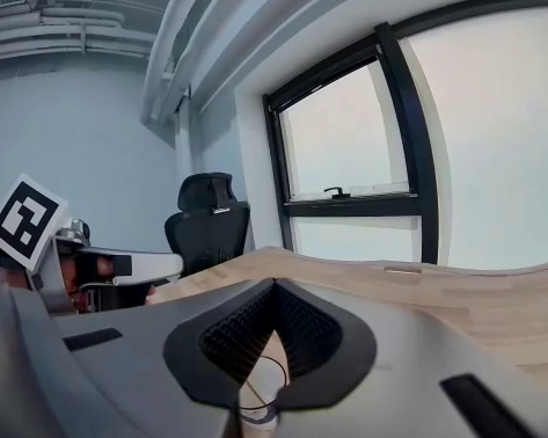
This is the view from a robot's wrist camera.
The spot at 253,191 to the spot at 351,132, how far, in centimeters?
Approximately 66.1 centimeters
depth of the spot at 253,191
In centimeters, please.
Approximately 105.1 centimeters
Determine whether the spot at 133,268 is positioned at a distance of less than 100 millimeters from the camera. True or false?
False
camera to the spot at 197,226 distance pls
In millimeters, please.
Approximately 757 millimeters
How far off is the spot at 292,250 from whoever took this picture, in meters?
Approximately 1.238 meters
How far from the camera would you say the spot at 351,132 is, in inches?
Approximately 31.6 inches
